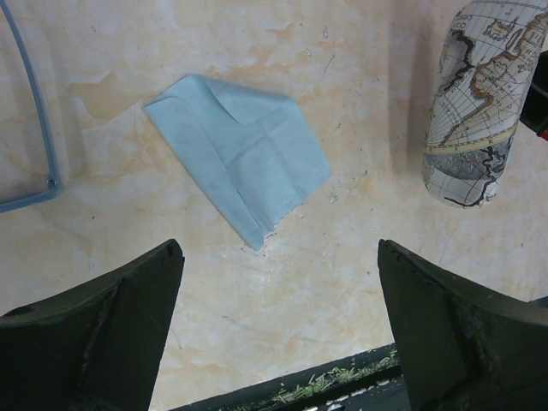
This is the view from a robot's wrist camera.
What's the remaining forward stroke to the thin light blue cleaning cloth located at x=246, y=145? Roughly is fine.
Around 13 cm
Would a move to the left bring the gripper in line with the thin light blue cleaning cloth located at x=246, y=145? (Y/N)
Y
